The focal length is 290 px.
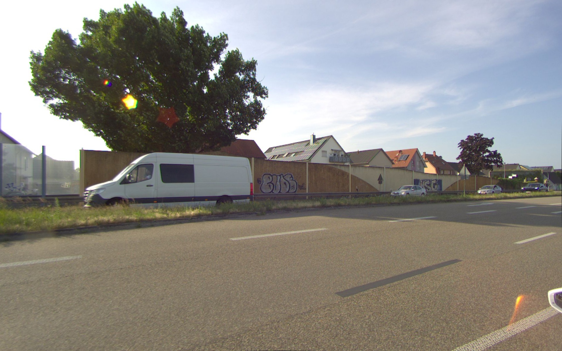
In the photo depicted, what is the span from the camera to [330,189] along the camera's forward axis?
2768 centimetres

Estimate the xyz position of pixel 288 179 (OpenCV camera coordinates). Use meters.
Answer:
(0.46, 0.19, 26.99)

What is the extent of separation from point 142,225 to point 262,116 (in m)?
20.7

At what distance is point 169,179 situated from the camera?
12.0m

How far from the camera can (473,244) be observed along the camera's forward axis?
6.55m

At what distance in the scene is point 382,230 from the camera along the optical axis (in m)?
7.92

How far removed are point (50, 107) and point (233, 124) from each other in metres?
12.6

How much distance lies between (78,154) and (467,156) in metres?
66.9

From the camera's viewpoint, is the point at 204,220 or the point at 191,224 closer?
the point at 191,224

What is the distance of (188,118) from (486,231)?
75.8ft

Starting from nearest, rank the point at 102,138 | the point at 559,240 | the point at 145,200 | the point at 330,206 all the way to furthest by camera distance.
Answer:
the point at 559,240, the point at 145,200, the point at 330,206, the point at 102,138

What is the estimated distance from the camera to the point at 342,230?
313 inches

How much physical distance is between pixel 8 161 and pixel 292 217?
4009 cm

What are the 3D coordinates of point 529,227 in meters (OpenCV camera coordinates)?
(7.74, 1.51, 9.07)

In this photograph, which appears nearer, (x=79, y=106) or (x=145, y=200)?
(x=145, y=200)

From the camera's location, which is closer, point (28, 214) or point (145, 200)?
point (28, 214)

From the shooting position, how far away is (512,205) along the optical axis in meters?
16.6

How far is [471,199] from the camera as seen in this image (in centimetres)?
2090

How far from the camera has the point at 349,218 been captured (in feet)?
33.3

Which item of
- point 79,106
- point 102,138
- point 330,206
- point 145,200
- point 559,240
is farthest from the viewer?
point 102,138

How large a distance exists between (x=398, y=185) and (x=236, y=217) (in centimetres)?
3152

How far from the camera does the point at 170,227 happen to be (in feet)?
25.4

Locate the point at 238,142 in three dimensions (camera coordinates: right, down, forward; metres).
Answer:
(-7.85, -5.88, 50.27)
